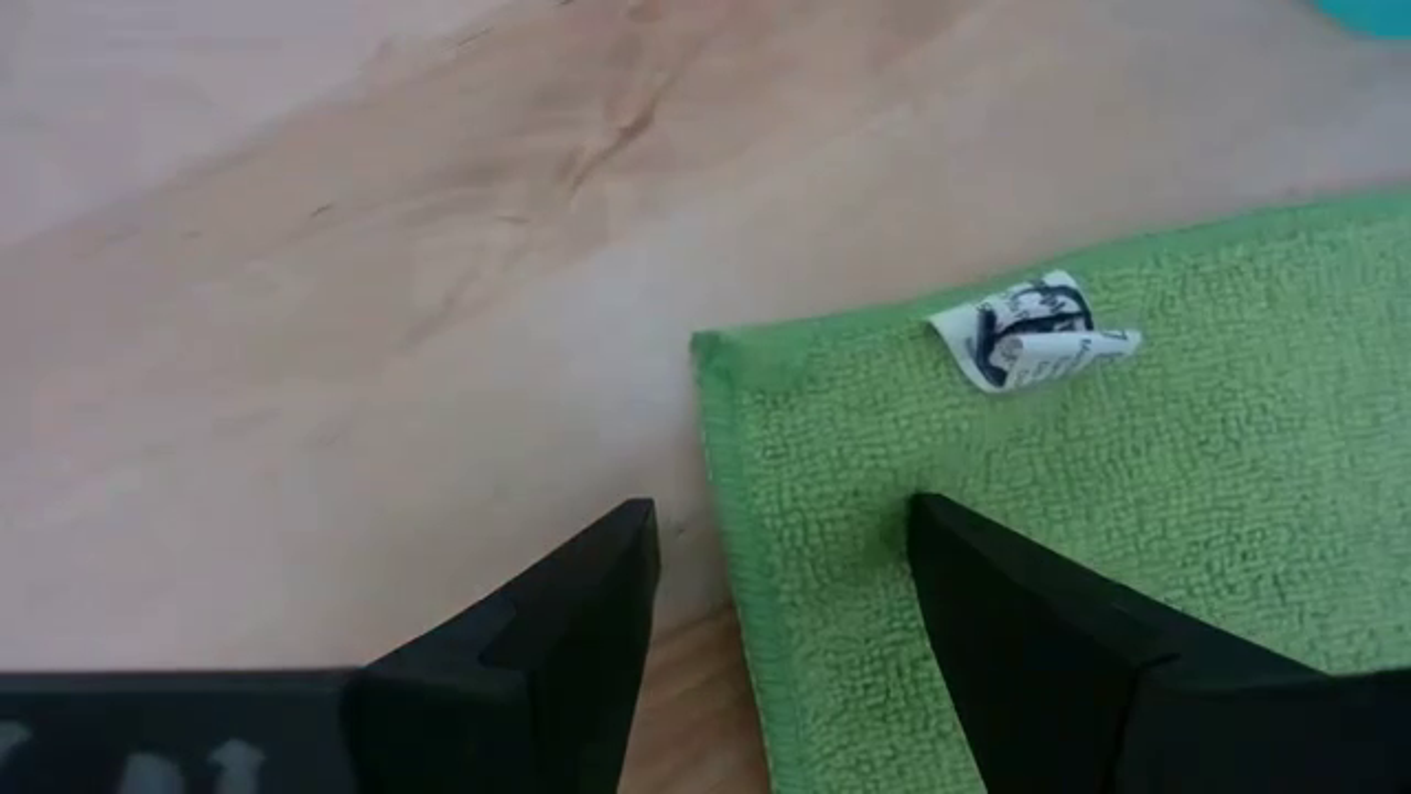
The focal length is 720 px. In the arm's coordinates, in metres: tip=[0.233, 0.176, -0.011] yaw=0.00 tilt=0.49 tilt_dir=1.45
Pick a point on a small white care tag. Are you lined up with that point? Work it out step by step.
Small white care tag: pixel (1030, 334)
Where the gripper would land: (777, 529)
Offset right in the image ≈ 0.038 m
Offset up in the image ≈ 0.028 m
Image right, in the arm's axes = (cos(yaw), sin(yaw)) = (cos(0.00), sin(0.00)) = (1.000, 0.000)
Image up, in the arm's axes = (-sin(yaw), cos(yaw)) = (0.000, 1.000)
Move = offset right × image right + offset up × image up = 0.038 × (1.000, 0.000) + 0.028 × (0.000, 1.000) = (0.038, 0.028) m
New position = tip + move = (0.233, 0.176) + (0.038, 0.028) = (0.271, 0.204) m
Length of the move = √(0.038² + 0.028²) = 0.047 m
Lined up (within 0.02 m)? 0.047 ≥ 0.02, so no
